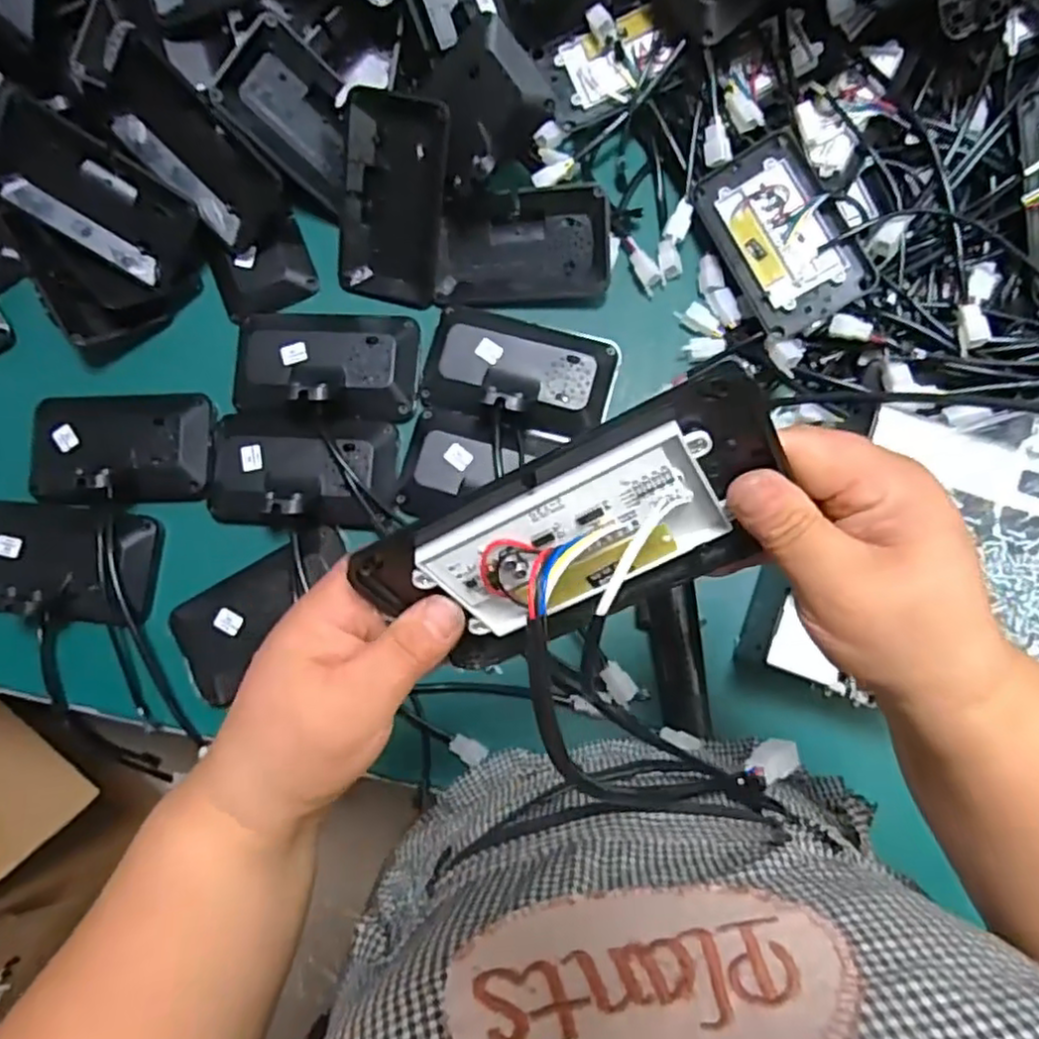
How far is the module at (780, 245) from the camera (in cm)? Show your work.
Endpoints: (733, 159), (830, 317)
Actual size ≈ 15.0 cm
Size in the image = √((830 − 733)² + (317 − 159)²) = 185 px
Focal length ≈ 690 px
Distance = focal length × actual size / size in the image = 690 × 15.0 / 185 = 55.9 cm
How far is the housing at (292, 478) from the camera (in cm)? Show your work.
Endpoints: (212, 469), (397, 478)
Actual size ≈ 15.2 cm
Size in the image = √((397 − 212)² + (478 − 469)²) = 185 px
Distance = focal length × actual size / size in the image = 690 × 15.2 / 185 = 56.7 cm
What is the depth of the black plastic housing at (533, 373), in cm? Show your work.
Endpoints: (428, 352), (610, 397)
Actual size ≈ 15.6 cm
Size in the image = √((610 − 428)² + (397 − 352)²) = 187 px
Distance = focal length × actual size / size in the image = 690 × 15.6 / 187 = 57.6 cm
